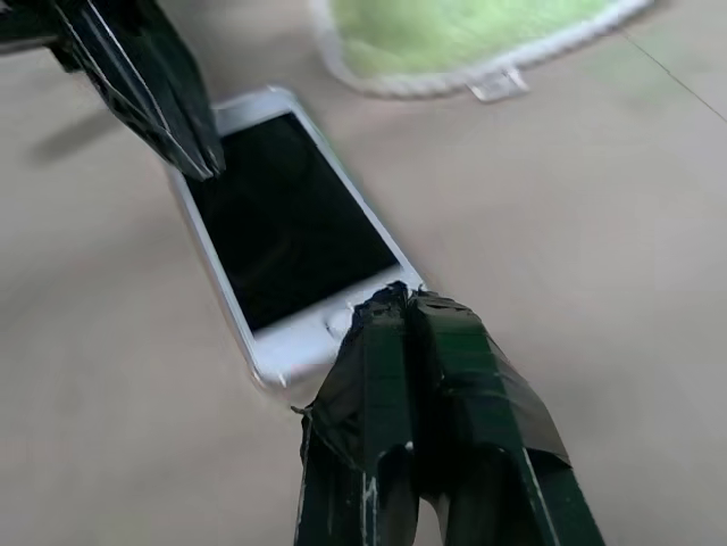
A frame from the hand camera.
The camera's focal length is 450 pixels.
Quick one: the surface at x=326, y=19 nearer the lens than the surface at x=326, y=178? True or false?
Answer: False
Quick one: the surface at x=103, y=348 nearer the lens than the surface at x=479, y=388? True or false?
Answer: False
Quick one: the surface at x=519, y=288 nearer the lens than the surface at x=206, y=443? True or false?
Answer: False
